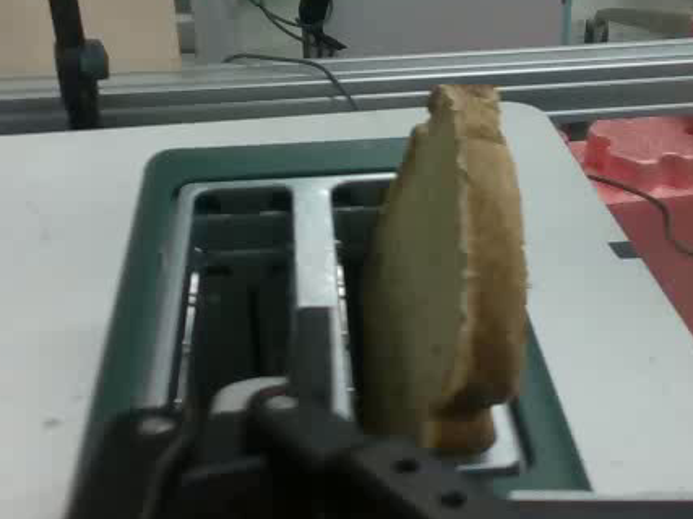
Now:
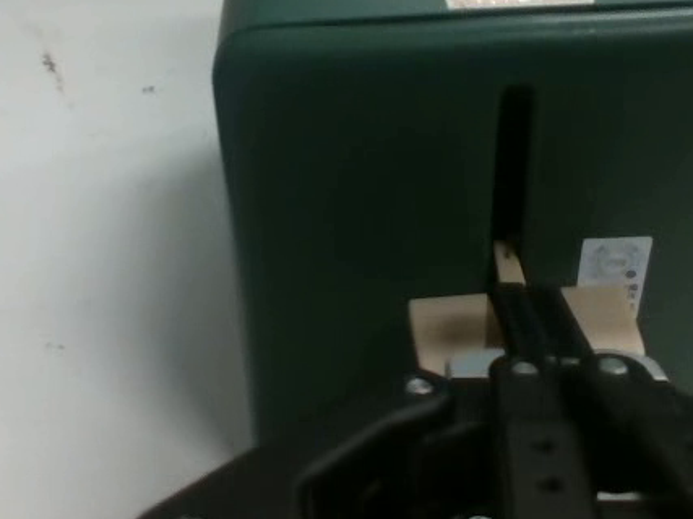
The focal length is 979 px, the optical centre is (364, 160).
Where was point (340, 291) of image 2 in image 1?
out of view
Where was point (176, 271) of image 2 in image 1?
out of view
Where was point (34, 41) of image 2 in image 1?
out of view
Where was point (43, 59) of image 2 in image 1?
out of view
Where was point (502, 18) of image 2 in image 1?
out of view
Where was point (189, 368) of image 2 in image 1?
out of view
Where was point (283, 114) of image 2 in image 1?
out of view
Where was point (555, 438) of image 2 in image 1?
on the gripper
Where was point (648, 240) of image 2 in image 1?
out of view
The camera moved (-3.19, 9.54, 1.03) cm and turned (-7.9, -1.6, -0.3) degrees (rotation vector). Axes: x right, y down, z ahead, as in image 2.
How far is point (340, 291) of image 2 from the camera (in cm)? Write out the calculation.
Same point in image 1: out of view, so can't triangulate
Estimated depth ~ 23.9 cm
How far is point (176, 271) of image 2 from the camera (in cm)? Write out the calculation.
Same point in image 1: out of view, so can't triangulate
Estimated depth ~ 38.8 cm
